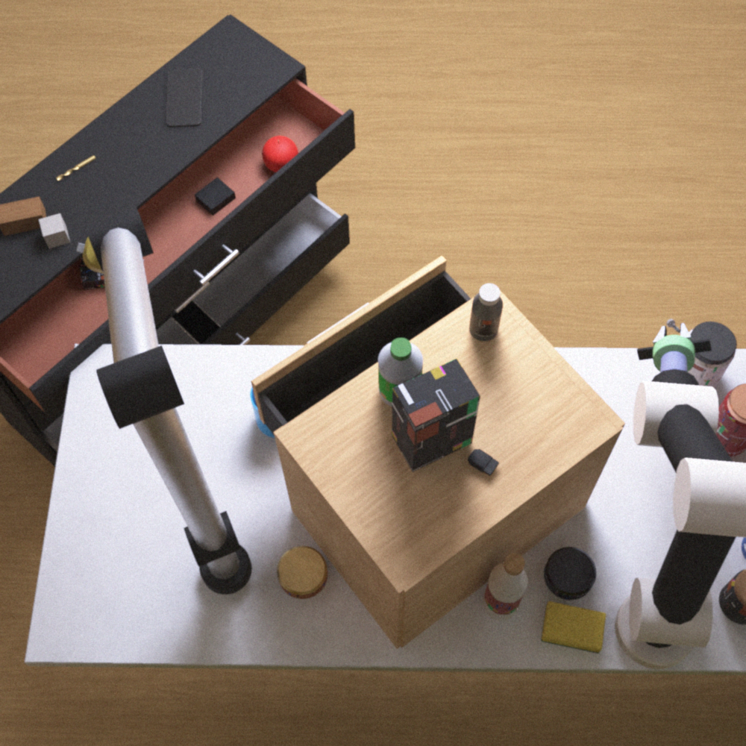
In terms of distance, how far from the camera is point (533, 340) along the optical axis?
5.450ft

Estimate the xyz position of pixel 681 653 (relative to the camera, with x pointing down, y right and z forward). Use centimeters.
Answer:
(45.4, 49.9, 174.7)

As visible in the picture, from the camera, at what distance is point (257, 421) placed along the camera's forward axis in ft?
6.375

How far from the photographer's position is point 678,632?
5.423 ft

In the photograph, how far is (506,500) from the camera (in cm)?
154.4

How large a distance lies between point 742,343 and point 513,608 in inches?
52.06

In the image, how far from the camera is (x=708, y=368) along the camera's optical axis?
1.895 meters

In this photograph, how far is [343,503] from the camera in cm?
154.4

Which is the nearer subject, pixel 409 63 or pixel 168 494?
pixel 168 494

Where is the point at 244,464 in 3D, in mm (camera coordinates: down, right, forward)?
(164, -231, 1942)

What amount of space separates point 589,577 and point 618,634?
0.333 feet

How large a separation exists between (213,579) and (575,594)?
605 mm

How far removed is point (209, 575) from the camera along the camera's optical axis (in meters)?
1.814

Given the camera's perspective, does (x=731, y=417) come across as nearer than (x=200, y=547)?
No

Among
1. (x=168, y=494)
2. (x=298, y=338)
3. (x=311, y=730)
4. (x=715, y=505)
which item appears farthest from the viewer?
(x=298, y=338)

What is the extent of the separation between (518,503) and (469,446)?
111mm

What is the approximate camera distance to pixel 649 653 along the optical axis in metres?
1.748

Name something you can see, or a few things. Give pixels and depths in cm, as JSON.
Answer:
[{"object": "can", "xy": [302, 572], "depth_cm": 181.5}]
